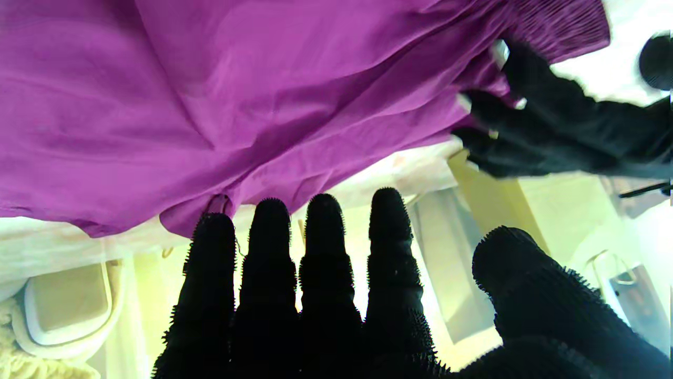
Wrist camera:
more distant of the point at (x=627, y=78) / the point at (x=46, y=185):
The point at (x=627, y=78).
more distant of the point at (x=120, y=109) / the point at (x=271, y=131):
The point at (x=271, y=131).
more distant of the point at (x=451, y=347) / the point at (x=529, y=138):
The point at (x=451, y=347).
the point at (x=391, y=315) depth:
9.0 cm.
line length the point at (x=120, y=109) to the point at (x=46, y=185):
10.8 cm.
